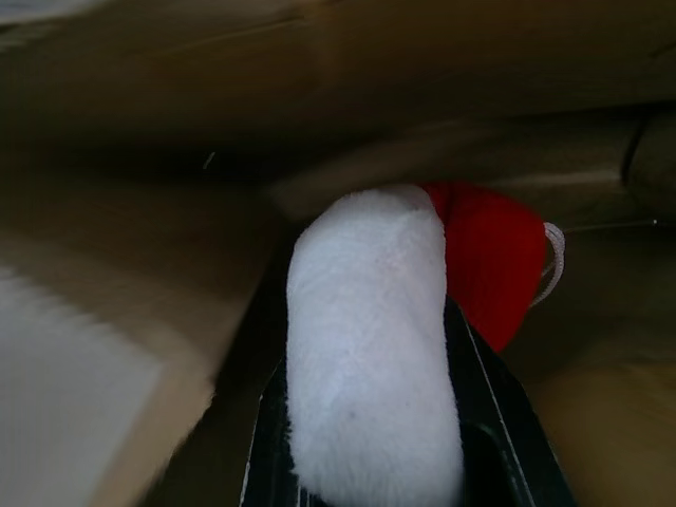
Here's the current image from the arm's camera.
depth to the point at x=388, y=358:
2.3 in
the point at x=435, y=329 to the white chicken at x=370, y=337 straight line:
0.5 in
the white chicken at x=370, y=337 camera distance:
2.3 in
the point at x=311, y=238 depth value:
2.7 in
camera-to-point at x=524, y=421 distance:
2.4 in
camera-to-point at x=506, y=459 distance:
2.3 in
